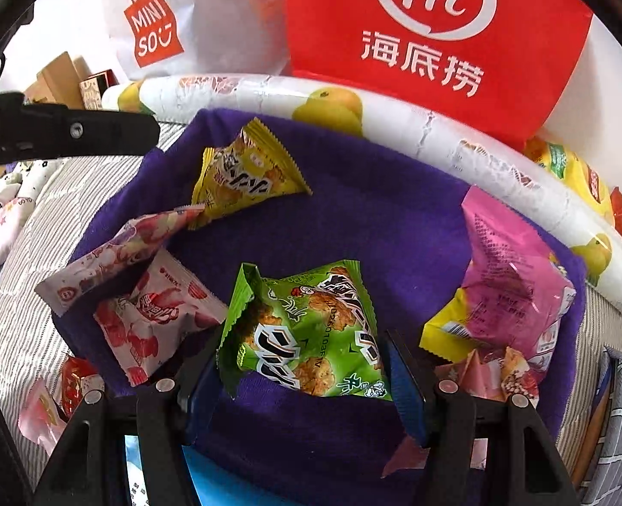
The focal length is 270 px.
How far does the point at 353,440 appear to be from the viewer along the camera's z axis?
0.115 m

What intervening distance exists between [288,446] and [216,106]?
25.1 cm

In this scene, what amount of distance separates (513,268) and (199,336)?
17.6cm

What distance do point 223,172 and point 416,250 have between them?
133mm

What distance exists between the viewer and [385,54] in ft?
0.508

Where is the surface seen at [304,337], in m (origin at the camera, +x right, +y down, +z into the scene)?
(-0.002, 0.030, 0.091)

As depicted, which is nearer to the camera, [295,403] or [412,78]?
[295,403]

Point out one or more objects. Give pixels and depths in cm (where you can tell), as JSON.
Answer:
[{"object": "purple cloth", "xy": [387, 195], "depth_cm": 17.9}, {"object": "green snack packet", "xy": [306, 333], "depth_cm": 9.2}, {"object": "blue-white card", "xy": [233, 501]}, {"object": "yellow packet", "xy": [241, 174], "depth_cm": 14.9}, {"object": "pink packet", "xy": [512, 282], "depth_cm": 10.6}]

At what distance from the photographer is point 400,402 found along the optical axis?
3.09 inches

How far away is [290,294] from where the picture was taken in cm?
10.3

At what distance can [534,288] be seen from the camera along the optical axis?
0.318ft

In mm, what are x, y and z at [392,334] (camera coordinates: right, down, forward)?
(32, 32, 98)

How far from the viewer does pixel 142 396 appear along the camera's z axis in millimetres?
61

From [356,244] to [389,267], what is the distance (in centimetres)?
2.6

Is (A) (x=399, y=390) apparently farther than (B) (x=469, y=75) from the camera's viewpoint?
No

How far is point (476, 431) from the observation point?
0.181 ft

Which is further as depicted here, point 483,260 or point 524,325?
point 483,260

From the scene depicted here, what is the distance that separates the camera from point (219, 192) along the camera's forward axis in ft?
0.516
